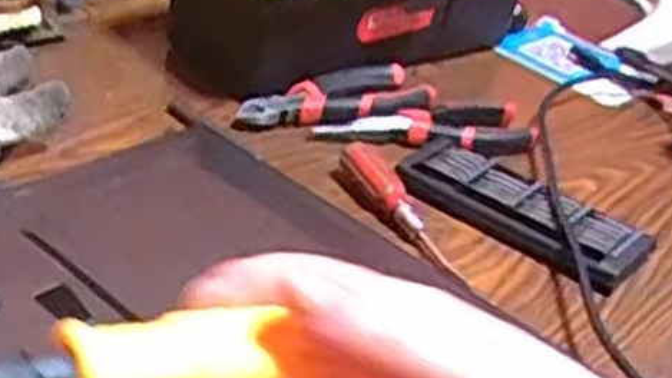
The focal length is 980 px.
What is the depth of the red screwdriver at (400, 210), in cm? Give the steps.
Edge pixels: (348, 144), (467, 288)
Physical span across the view ≈ 11.6 cm
Apparent span = √((467 − 348)² + (288 − 144)²) = 187 px
Depth = focal length × physical span ÷ apparent span = 980 × 11.6 ÷ 187 = 60.8 cm
